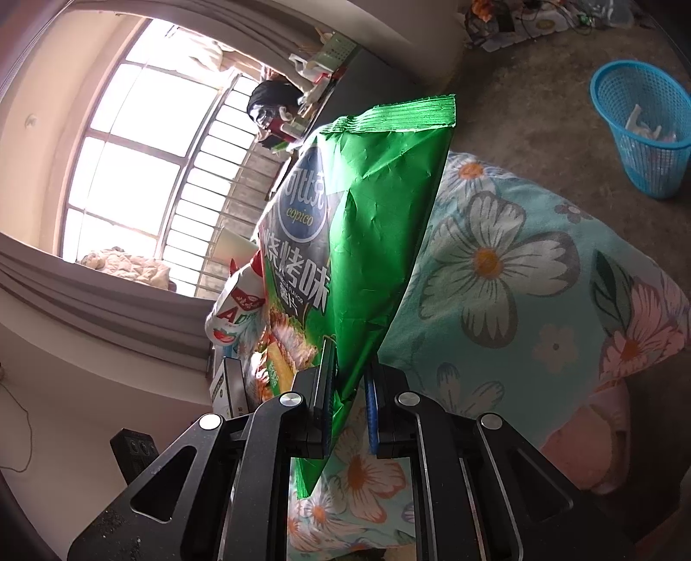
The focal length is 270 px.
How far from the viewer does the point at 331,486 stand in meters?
0.150

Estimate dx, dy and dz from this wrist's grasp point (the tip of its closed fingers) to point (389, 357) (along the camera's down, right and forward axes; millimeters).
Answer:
(5, 19, 13)

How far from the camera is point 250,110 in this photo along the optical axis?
130.2 centimetres

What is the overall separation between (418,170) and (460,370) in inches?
3.28

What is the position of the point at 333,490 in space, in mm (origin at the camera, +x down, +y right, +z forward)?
(149, -15, 147)

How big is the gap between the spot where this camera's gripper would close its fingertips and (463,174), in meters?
0.122

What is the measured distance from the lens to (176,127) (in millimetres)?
1665

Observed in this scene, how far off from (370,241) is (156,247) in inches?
101.97

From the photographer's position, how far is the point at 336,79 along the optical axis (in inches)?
34.49

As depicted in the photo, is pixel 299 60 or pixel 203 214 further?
pixel 203 214

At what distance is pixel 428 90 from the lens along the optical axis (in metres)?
1.015

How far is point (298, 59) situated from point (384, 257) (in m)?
1.310

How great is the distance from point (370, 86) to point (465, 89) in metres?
0.409

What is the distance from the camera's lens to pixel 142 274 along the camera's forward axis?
156.8 cm

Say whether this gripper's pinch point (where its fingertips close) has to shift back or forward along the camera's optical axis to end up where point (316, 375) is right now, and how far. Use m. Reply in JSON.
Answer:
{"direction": "back", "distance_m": 0.034}

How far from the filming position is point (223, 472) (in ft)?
0.180

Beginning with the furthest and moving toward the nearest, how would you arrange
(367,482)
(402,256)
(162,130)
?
(162,130) > (367,482) > (402,256)

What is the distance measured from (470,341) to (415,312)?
3.9cm

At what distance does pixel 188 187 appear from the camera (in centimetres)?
184.6

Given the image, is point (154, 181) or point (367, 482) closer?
point (367, 482)

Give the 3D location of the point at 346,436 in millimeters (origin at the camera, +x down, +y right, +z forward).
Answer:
(103, -5, 155)

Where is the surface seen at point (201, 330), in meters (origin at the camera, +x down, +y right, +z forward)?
(0.287, -0.929, 1.399)

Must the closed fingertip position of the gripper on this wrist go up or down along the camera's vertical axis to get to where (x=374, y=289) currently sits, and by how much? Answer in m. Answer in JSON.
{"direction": "up", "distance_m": 0.034}

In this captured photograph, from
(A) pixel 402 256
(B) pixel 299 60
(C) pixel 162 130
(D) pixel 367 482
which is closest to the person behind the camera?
(A) pixel 402 256

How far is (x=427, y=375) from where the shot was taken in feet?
0.381

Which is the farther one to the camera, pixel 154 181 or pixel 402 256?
pixel 154 181

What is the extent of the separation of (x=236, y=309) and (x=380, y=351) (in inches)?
10.62
